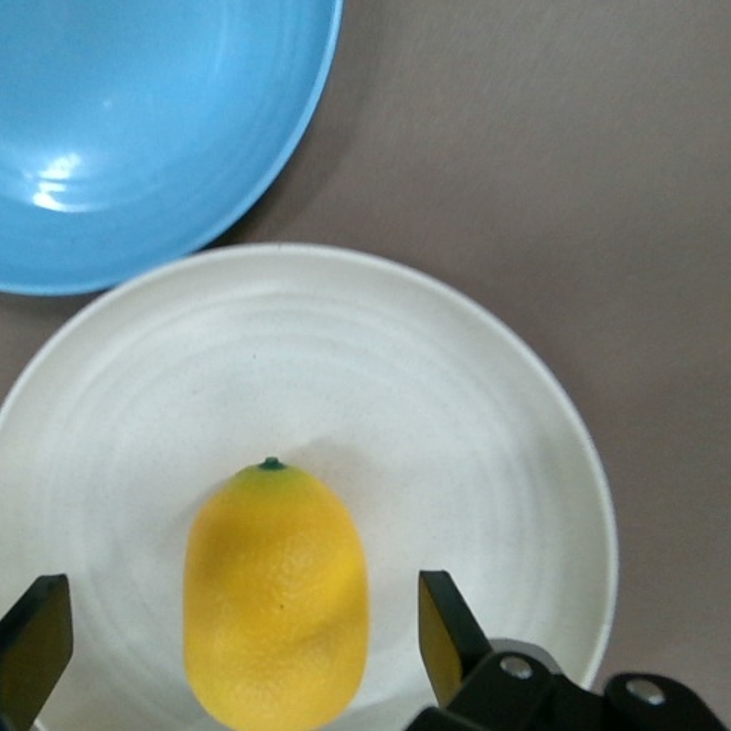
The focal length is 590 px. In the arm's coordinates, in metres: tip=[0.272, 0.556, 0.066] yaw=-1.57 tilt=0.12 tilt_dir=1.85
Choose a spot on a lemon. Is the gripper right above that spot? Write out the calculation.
Lemon: at (274, 608)
Spot straight below the gripper: (248, 572)
Error right in the picture ≈ 0.008 m
Error up in the picture ≈ -0.010 m
Picture right, in the arm's axes = (cos(yaw), sin(yaw)) = (cos(-1.57), sin(-1.57)) = (0.001, -1.000)
Picture up, in the arm's axes = (-sin(yaw), cos(yaw)) = (1.000, 0.001)
Move = error right × picture right + error up × picture up = 0.008 × (0.001, -1.000) + (-0.010) × (1.000, 0.001) = (-0.010, -0.008) m
Target = tip + move = (0.272, 0.556) + (-0.010, -0.008) = (0.262, 0.548) m
Length of the move = √((-0.010)² + (-0.008)²) = 0.013 m
Lined up (within 0.02 m)? 0.013 < 0.02, so yes
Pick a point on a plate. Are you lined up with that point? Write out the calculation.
Plate: at (326, 358)
Spot straight below the gripper: (248, 572)
Error right in the picture ≈ 0.021 m
Error up in the picture ≈ 0.056 m
Picture right, in the arm's axes = (cos(yaw), sin(yaw)) = (cos(-1.57), sin(-1.57)) = (0.001, -1.000)
Picture up, in the arm's axes = (-sin(yaw), cos(yaw)) = (1.000, 0.001)
Move = error right × picture right + error up × picture up = 0.021 × (0.001, -1.000) + 0.056 × (1.000, 0.001) = (0.056, -0.021) m
Target = tip + move = (0.272, 0.556) + (0.056, -0.021) = (0.328, 0.535) m
Length of the move = √(0.056² + (-0.021)²) = 0.060 m
Lined up (within 0.02 m)? 0.060 ≥ 0.02, so no
